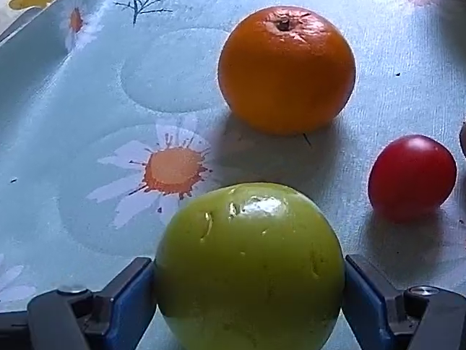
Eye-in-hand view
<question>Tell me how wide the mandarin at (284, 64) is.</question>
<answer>roughly 5.5 cm</answer>
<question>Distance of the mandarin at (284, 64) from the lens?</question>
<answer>roughly 20.4 cm</answer>
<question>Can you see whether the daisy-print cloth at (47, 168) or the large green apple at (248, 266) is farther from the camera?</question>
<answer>the daisy-print cloth</answer>
